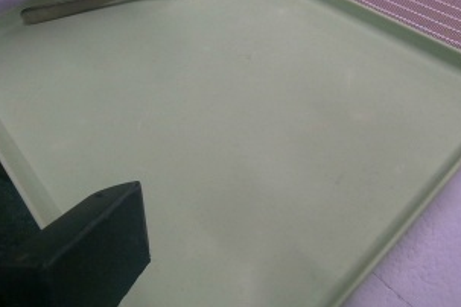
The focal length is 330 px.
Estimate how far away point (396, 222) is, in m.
0.176
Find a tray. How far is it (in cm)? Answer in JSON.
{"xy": [292, 117], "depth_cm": 22.1}
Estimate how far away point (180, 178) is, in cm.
20.5
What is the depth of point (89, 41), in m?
0.285
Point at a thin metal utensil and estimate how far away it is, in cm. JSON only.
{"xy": [50, 11], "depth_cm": 31.0}
